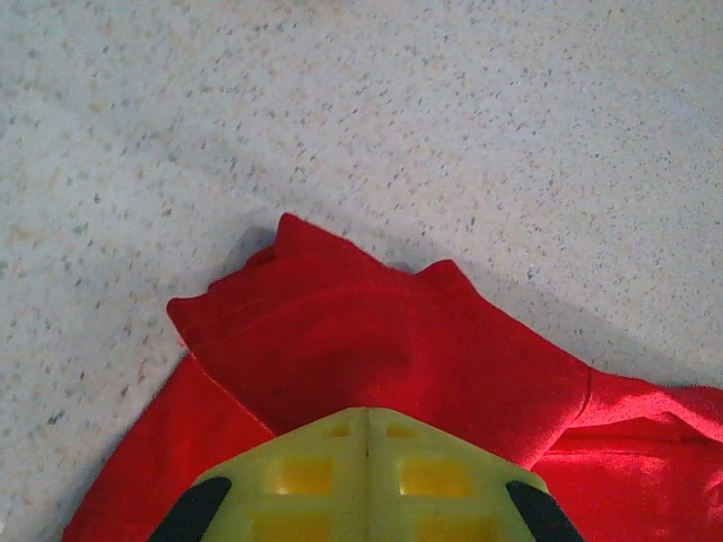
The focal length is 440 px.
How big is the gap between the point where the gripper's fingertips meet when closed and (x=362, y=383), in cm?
7.7

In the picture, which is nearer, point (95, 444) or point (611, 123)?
point (95, 444)

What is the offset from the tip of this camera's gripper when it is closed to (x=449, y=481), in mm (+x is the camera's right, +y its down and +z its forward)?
(13, 0, -22)

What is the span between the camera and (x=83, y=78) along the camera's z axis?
187mm

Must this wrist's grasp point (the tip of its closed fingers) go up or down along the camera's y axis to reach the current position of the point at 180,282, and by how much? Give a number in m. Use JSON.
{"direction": "up", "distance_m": 0.028}

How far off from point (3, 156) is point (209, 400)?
0.132 metres

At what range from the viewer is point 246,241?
8.65 inches

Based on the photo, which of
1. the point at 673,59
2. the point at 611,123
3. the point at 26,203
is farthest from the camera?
the point at 673,59

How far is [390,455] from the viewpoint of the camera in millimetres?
70

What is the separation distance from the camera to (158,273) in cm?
20.0

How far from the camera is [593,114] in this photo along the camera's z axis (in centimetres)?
35.4

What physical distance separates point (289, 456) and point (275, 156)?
183mm

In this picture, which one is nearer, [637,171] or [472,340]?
[472,340]

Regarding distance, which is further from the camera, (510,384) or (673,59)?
(673,59)

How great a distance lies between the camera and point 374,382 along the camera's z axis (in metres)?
0.172

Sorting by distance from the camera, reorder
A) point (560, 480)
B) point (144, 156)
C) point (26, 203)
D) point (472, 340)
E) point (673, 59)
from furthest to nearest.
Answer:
point (673, 59), point (560, 480), point (472, 340), point (144, 156), point (26, 203)

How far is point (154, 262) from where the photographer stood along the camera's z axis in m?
0.199

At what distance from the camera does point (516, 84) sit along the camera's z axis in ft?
1.024

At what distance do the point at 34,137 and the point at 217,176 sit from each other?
74mm

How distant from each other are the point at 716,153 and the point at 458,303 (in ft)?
1.328

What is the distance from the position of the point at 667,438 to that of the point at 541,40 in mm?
354

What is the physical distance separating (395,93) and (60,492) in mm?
260

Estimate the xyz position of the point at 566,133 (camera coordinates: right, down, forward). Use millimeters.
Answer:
(158, -106, 337)

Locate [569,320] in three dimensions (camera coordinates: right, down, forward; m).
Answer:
(0.160, 0.038, 0.335)

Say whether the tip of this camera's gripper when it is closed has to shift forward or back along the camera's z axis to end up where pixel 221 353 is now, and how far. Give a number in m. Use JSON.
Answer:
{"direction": "forward", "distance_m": 0.083}

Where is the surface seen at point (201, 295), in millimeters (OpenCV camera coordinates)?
(-73, 11, 200)

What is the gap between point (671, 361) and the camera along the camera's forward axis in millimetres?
403
